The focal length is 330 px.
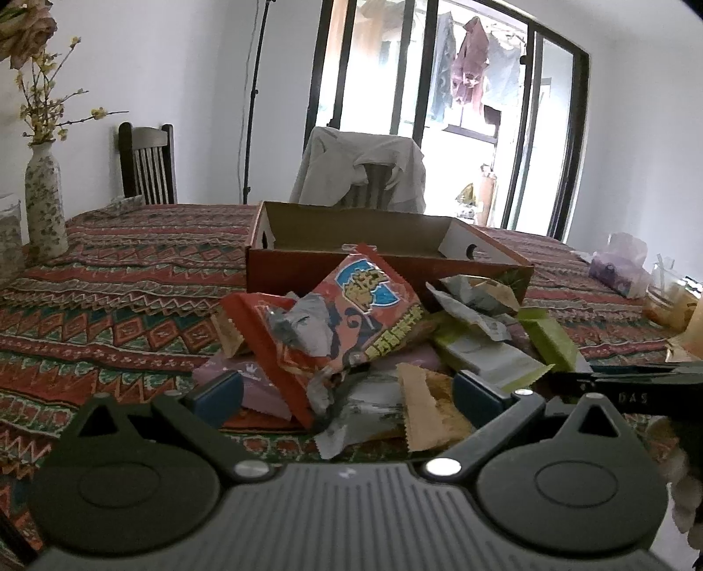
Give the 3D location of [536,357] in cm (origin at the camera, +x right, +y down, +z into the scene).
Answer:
(16.8, 5.8, 25.6)

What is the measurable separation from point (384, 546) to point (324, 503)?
0.014m

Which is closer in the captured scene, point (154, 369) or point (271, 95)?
point (154, 369)

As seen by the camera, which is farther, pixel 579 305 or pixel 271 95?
pixel 271 95

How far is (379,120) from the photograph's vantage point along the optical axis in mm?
2038

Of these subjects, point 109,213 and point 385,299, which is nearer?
point 385,299

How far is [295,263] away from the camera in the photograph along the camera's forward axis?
0.958ft

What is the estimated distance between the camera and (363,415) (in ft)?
0.607

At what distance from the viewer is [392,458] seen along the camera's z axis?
7.21 inches

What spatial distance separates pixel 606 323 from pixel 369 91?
211.3cm

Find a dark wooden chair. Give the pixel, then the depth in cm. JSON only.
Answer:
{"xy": [147, 163], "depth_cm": 87.8}

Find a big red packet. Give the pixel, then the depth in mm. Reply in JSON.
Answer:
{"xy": [352, 316], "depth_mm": 223}

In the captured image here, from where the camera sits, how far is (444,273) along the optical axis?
328mm

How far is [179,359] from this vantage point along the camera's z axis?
0.240 m

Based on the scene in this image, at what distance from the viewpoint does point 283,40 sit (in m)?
1.554

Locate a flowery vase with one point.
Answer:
[44, 198]

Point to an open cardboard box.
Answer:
(378,246)

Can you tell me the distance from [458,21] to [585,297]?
10.133ft

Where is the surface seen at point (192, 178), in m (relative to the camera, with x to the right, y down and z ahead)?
(-0.809, -0.591, 1.493)

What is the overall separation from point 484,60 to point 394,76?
1139 millimetres

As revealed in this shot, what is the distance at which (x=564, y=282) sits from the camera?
536mm
